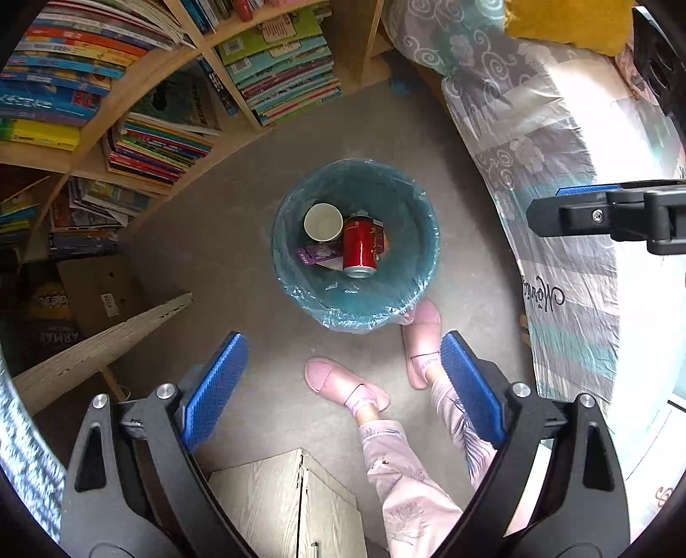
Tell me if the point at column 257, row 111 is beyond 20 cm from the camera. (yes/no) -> yes
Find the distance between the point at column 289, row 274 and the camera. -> 37.5 cm
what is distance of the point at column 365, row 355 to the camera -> 67.5 cm
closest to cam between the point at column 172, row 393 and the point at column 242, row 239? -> the point at column 172, row 393
